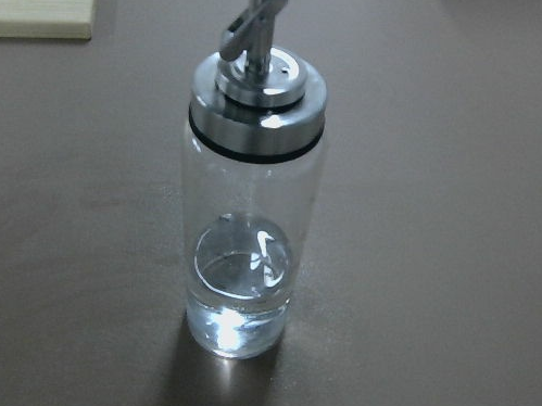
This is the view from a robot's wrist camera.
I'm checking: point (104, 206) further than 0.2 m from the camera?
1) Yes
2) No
1
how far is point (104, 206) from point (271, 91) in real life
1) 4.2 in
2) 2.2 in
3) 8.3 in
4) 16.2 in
3
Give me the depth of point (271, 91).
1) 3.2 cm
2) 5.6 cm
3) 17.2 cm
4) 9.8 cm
3
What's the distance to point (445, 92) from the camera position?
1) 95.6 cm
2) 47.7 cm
2
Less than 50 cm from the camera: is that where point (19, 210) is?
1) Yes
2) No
1
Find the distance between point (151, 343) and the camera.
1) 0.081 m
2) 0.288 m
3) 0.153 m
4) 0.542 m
2
